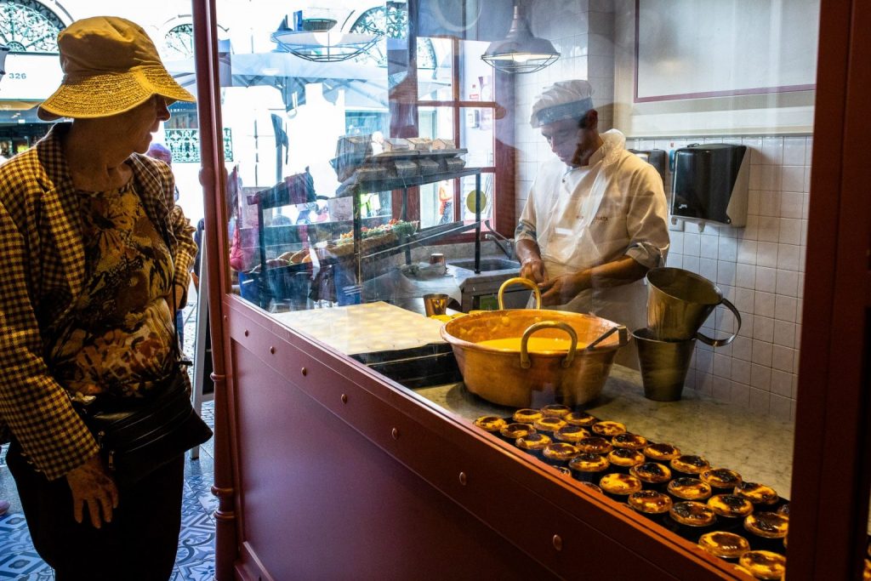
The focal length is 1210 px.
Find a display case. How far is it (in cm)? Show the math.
Position in the image: (345, 233)
Edges: (242, 277), (479, 178)
Span in pixels = √((479 - 242)² + (277 - 178)²) = 257 px
Real span ≈ 102.3 cm
Depth = focal length · real span / span in pixels = 1210 · 102.3 / 257 = 481.6 cm
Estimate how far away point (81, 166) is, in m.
4.369
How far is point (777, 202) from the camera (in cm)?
273.5
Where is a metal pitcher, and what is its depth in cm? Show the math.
Position in the image: (683, 305)
Edges: (647, 287), (737, 333)
Span in pixels = √((737 - 647)² + (333 - 287)²) = 101 px
Real span ≈ 25.8 cm
Depth = focal length · real span / span in pixels = 1210 · 25.8 / 101 = 309.1 cm
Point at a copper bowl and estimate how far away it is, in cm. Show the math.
Position in the image: (534, 365)
Edges: (452, 348), (612, 358)
Span in pixels = √((612 - 452)² + (358 - 348)²) = 160 px
Real span ≈ 46.2 cm
Depth = focal length · real span / span in pixels = 1210 · 46.2 / 160 = 349.4 cm
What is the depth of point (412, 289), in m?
4.186
